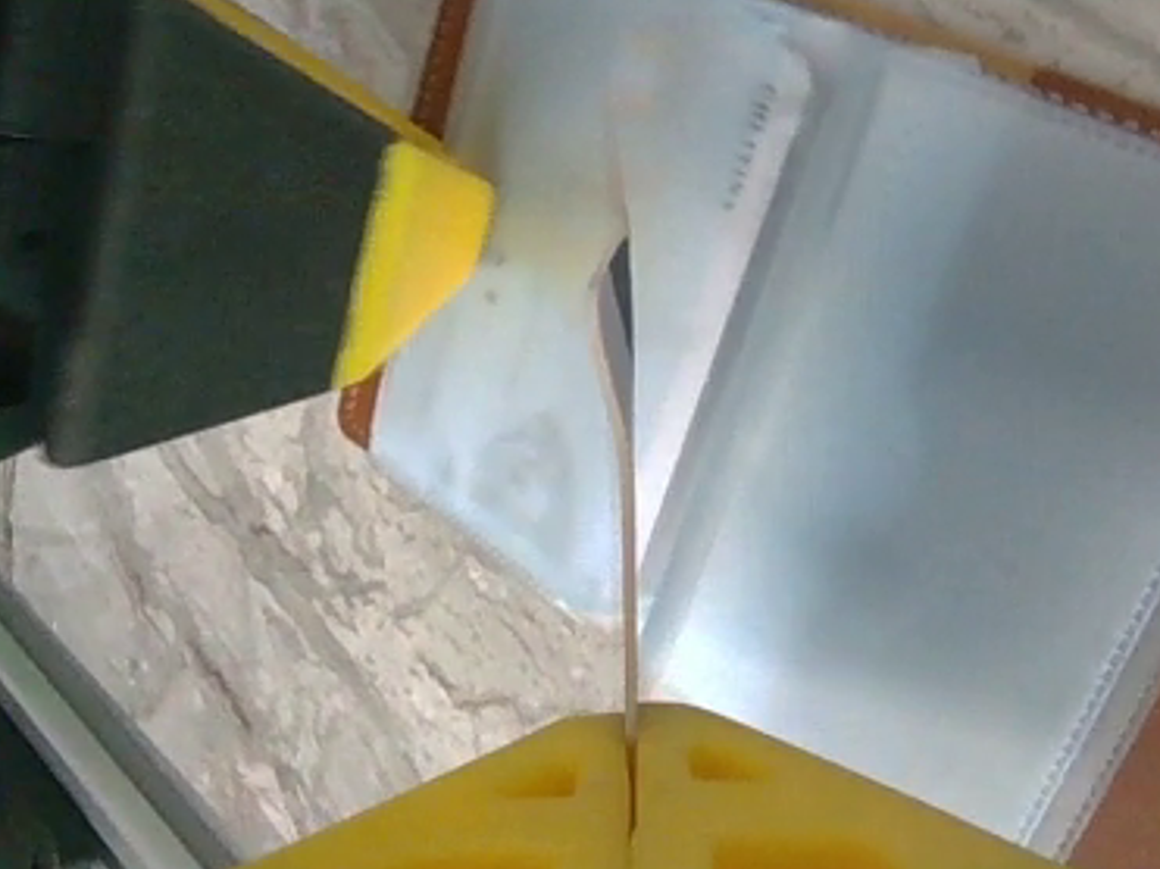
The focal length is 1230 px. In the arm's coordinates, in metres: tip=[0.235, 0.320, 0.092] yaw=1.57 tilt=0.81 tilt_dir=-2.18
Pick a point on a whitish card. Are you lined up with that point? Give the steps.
Whitish card: pixel (745, 164)
Spot straight below the gripper: (1031, 582)
Gap right in the picture: about -0.039 m
Gap up in the picture: about 0.055 m
Picture right, in the arm's axes = (cos(yaw), sin(yaw)) = (cos(1.57), sin(1.57)) = (0.001, 1.000)
Picture up, in the arm's axes = (-sin(yaw), cos(yaw)) = (-1.000, 0.001)
Move = gap right * picture right + gap up * picture up = -0.039 * (0.001, 1.000) + 0.055 * (-1.000, 0.001) = (-0.055, -0.039) m
Target = tip + move = (0.235, 0.320) + (-0.055, -0.039) = (0.180, 0.281) m
Length of the move = sqrt((-0.055)^2 + (-0.039)^2) = 0.067 m
Lined up (within 0.02 m)? 0.067 >= 0.02, so no
